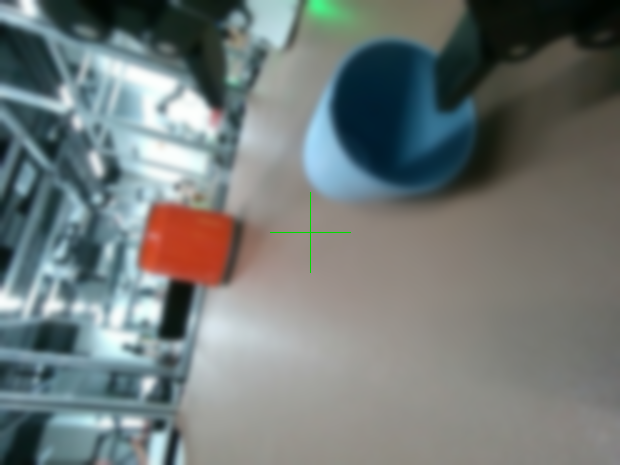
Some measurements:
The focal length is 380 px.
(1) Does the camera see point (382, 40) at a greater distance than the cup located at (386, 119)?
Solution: no
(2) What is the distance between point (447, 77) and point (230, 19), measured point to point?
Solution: 31.2 inches
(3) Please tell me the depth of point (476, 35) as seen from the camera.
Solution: 4.6 inches
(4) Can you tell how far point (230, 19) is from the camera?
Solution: 31.3 inches
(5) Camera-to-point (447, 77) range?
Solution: 5.5 inches
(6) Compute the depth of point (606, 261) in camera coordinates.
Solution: 4.7 inches
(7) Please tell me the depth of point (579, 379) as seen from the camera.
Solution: 4.7 inches
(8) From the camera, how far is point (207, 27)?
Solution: 4.2 inches
